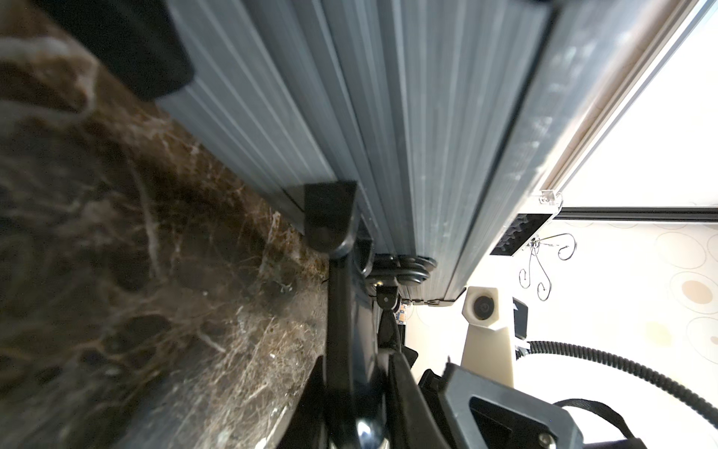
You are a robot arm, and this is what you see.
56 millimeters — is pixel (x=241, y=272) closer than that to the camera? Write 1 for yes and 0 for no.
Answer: 0
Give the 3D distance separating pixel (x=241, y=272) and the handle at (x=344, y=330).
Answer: 59 millimeters
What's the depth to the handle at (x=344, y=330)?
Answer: 68 millimeters
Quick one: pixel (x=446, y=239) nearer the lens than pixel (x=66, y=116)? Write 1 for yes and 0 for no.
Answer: 0
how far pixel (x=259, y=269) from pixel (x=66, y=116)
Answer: 78 millimeters
